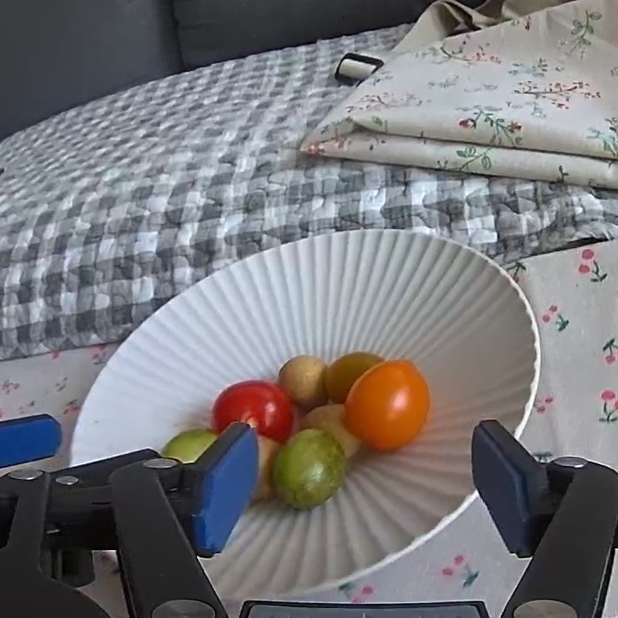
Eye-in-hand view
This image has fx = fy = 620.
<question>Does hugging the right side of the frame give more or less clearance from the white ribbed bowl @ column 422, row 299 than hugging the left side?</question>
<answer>less</answer>
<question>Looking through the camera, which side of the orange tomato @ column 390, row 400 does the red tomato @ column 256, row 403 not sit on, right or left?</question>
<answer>right</answer>
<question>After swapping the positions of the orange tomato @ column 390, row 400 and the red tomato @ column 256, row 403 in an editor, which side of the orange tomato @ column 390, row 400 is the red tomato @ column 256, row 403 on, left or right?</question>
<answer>right</answer>
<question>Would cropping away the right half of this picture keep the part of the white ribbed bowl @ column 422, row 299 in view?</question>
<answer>no</answer>
